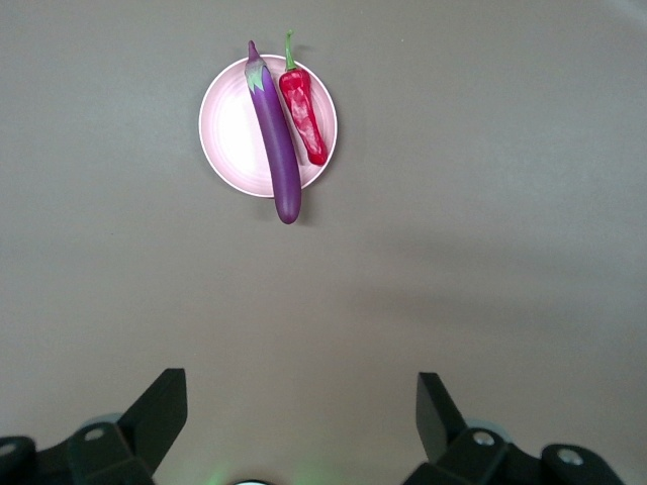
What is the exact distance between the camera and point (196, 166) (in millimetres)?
595

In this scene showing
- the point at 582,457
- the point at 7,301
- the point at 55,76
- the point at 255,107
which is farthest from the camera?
the point at 7,301

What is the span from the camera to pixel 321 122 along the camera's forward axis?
1.876 ft

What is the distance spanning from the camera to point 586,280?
0.627 meters

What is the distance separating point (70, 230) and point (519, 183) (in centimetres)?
70.3

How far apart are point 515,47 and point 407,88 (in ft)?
0.542

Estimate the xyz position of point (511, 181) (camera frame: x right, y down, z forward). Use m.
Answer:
(0.284, -0.101, 0.600)

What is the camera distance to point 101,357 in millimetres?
649

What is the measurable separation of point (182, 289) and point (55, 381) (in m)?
0.278

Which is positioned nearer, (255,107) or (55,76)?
(255,107)

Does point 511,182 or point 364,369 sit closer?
point 511,182

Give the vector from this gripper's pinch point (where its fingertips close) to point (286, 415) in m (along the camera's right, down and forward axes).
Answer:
(-0.058, 0.228, 0.505)

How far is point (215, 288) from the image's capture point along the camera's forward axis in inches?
24.76

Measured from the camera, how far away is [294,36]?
1.850ft

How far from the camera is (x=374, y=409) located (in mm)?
668

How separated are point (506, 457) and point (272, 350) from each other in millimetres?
578

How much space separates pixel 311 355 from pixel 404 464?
0.263m

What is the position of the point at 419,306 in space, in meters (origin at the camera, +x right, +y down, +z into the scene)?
(0.150, 0.097, 0.635)

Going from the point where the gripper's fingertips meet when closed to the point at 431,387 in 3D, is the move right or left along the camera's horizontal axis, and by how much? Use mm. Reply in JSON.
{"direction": "right", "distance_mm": 46}

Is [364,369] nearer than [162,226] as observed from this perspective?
No

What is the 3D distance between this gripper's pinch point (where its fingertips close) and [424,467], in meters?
0.085

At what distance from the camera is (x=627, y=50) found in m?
0.568

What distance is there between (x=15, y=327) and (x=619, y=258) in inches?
38.82

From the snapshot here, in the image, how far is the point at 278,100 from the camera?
0.532 metres

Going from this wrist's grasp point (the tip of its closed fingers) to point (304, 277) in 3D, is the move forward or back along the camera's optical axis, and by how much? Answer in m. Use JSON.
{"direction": "forward", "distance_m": 0.462}

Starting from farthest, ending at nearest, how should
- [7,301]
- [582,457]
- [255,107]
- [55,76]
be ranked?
[7,301] > [55,76] > [255,107] > [582,457]

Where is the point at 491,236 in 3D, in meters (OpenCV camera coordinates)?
(0.260, -0.016, 0.615)
